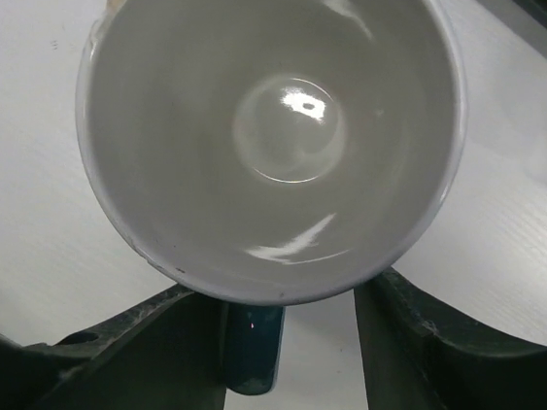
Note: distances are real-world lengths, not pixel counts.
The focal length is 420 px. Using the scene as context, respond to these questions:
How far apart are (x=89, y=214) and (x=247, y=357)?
0.115m

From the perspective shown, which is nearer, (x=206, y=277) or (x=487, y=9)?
(x=206, y=277)

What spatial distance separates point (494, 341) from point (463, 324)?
0.011 meters

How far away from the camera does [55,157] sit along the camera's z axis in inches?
7.75

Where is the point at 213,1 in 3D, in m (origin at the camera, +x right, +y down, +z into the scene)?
(-0.014, -0.049, 0.102)

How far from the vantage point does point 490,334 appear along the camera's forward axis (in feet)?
0.245

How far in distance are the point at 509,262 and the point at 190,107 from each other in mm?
160

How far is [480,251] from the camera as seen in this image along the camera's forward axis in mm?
188

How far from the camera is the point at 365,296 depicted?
0.123 meters

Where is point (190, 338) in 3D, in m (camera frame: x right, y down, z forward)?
(-0.017, 0.028, 0.089)

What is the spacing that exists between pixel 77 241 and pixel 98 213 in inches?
0.68

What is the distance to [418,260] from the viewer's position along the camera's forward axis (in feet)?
0.627

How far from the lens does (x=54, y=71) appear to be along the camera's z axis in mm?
191

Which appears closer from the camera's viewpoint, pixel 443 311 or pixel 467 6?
pixel 443 311

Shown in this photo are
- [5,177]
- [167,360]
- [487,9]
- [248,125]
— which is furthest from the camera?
[5,177]

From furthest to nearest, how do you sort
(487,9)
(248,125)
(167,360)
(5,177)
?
1. (5,177)
2. (487,9)
3. (248,125)
4. (167,360)

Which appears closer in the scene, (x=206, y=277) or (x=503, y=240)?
(x=206, y=277)

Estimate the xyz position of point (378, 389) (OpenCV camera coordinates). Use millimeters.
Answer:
(27, 47, 104)

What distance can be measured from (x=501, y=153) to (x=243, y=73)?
125 millimetres

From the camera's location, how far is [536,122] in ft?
0.586

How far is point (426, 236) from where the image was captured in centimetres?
18.9

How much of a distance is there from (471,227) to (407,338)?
130 millimetres

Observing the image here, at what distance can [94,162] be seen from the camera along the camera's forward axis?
0.089 m
